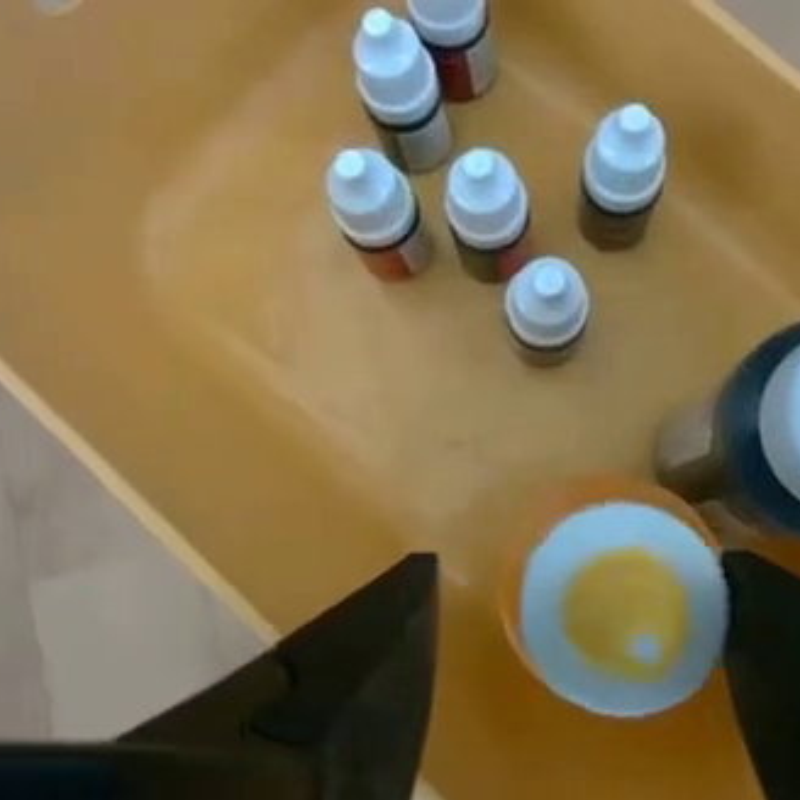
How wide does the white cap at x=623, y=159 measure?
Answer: 0.016 meters
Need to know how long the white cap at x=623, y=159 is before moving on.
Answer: 0.023 meters
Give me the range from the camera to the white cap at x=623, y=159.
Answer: 0.164 meters
